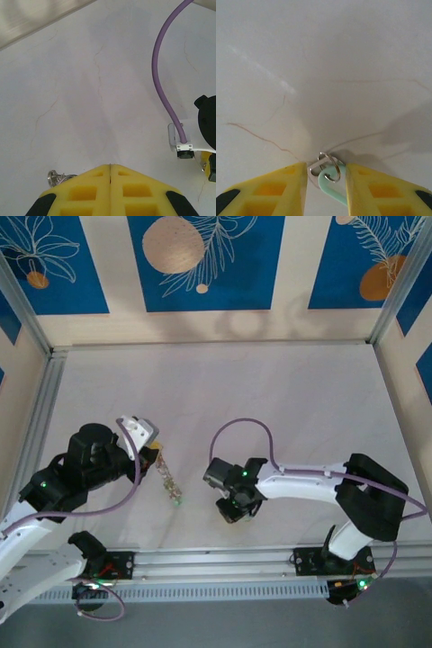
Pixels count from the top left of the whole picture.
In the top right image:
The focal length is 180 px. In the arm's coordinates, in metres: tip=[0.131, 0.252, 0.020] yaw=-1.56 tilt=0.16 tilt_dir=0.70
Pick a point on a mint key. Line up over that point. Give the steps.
Mint key: at (328, 188)
Going straight down, the gripper lands at: (328, 160)
Offset right in the picture ~ 0.001 m
Offset up in the picture ~ -0.022 m
Picture right, in the arm's axes = (cos(yaw), sin(yaw)) = (cos(-1.56), sin(-1.56)) = (0.011, -1.000)
Picture up, in the arm's axes = (-sin(yaw), cos(yaw)) = (1.000, 0.011)
Move = offset right * picture right + offset up * picture up = 0.001 * (0.011, -1.000) + (-0.022) * (1.000, 0.011) = (-0.022, -0.001) m
Target = tip + move = (0.131, 0.252) + (-0.022, -0.001) = (0.109, 0.251) m
Distance to move = sqrt((-0.022)**2 + (-0.001)**2) = 0.022 m
Lined up before moving (within 0.02 m)? 0.022 >= 0.02, so no
